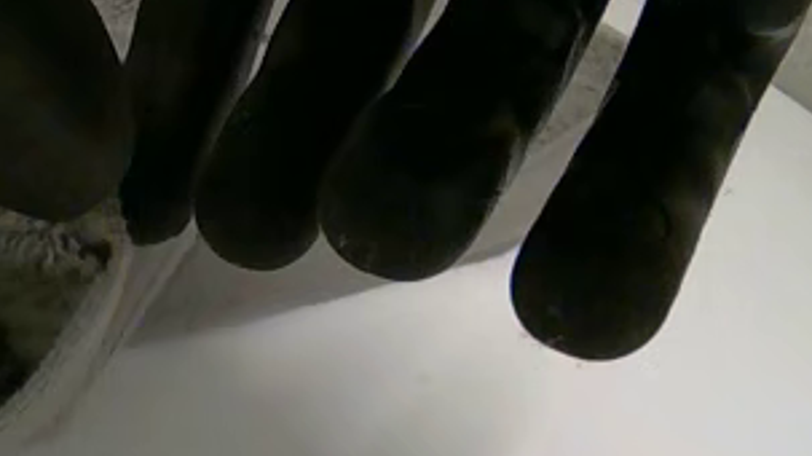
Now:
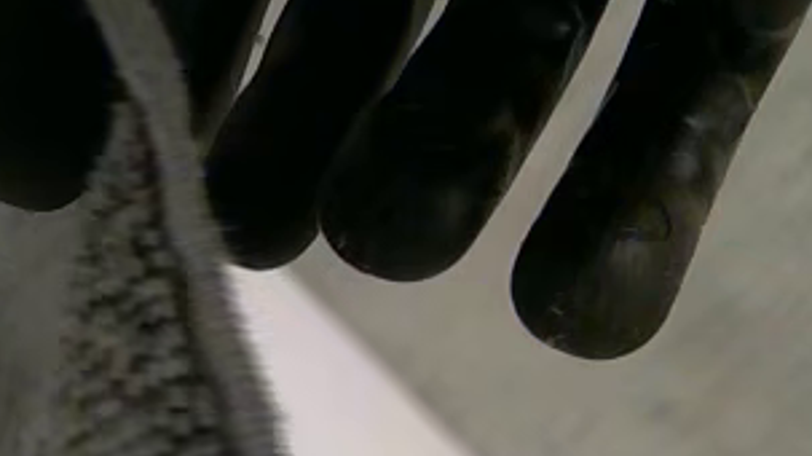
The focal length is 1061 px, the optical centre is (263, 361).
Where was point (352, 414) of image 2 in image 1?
[793, 145]
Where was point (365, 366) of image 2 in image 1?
[784, 102]
